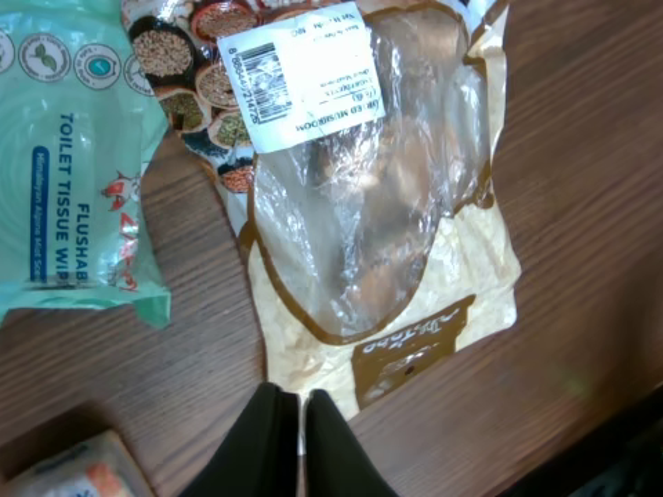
[request] Tell me how far it is between the surface at (366, 278) and the surface at (641, 69). Give it in centimetres. Answer in a sentence.
[reply] The surface at (366, 278) and the surface at (641, 69) sit about 19.9 centimeters from each other.
[request] In this picture, how far from the camera is the surface at (641, 69) in centimetres? Answer in a sentence.
[reply] Judging by eye, the surface at (641, 69) is 25.7 centimeters from the camera.
[request] delta depth the surface at (591, 347) vs the surface at (303, 82) in centimetres? Answer in a sentence.
[reply] Subtracting the depth of the surface at (303, 82) from that of the surface at (591, 347) gives 17.8 centimeters.
